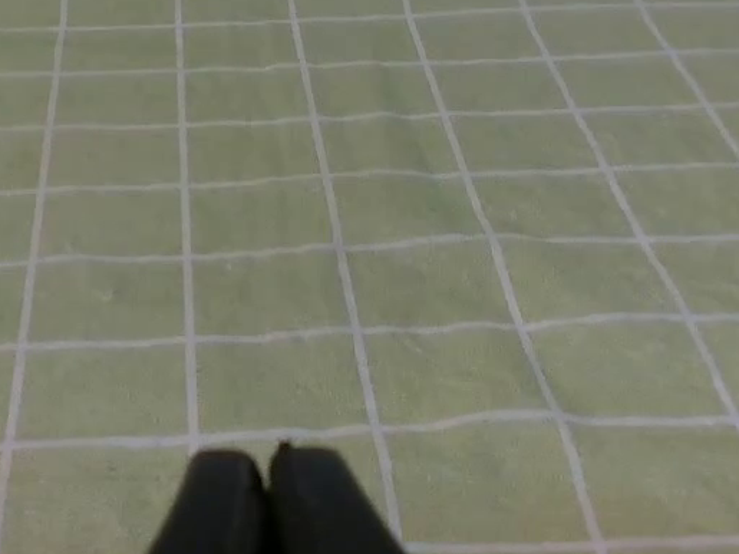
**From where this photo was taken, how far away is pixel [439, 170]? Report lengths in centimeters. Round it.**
46

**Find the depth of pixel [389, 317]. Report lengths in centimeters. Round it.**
40

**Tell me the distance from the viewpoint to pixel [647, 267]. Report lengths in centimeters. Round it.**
42

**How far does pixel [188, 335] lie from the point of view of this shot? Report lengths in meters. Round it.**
0.38

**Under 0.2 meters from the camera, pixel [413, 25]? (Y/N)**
N

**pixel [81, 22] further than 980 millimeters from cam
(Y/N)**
N

